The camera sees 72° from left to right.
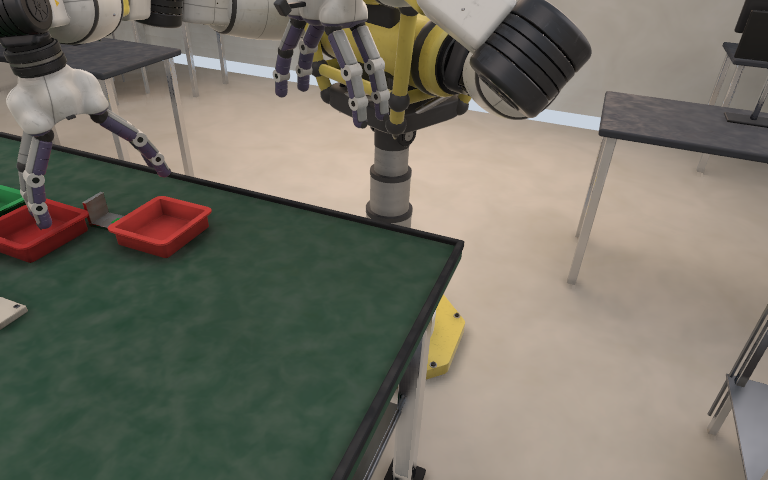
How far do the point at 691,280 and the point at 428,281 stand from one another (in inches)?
72.90

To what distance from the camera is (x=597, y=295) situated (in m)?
2.21

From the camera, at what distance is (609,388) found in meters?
1.79

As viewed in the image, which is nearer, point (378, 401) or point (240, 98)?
point (378, 401)

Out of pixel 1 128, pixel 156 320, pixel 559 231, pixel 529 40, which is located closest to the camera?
pixel 529 40

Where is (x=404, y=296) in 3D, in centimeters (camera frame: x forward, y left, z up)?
(93.1, -3.6, -9.9)

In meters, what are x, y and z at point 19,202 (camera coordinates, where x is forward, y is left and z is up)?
(1.083, 0.741, 0.076)

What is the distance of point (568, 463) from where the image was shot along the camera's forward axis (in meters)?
1.55

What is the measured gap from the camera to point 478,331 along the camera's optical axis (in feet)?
6.58

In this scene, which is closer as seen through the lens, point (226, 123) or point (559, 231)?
point (559, 231)

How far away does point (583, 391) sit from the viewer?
1776mm

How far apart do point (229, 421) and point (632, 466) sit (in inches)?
51.96

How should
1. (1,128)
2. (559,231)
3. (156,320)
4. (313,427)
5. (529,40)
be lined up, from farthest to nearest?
1. (1,128)
2. (559,231)
3. (156,320)
4. (313,427)
5. (529,40)

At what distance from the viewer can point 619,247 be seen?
252.6cm

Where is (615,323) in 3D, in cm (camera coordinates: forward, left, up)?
(206.8, -89.9, -32.4)

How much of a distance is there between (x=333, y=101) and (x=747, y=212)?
8.211 feet

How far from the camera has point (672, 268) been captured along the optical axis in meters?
2.39

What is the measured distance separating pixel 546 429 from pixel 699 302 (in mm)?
1025

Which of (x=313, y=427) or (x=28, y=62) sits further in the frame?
(x=28, y=62)

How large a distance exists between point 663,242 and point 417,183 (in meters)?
1.29

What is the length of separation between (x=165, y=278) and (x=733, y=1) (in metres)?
3.92

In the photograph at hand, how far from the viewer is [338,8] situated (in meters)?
0.91

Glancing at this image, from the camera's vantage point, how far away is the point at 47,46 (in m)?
0.87
